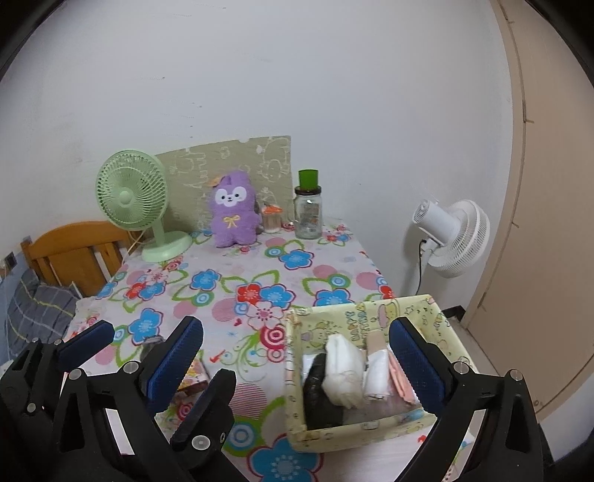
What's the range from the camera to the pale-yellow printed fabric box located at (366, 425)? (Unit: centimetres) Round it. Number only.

14

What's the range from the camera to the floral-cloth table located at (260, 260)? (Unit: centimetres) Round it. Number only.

56

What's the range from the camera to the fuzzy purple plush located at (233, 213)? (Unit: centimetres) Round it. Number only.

60

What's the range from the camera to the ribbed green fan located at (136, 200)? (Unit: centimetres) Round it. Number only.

44

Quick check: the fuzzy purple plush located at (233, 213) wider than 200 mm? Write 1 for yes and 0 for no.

0

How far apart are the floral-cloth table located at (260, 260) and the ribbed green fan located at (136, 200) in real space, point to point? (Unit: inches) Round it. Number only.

14

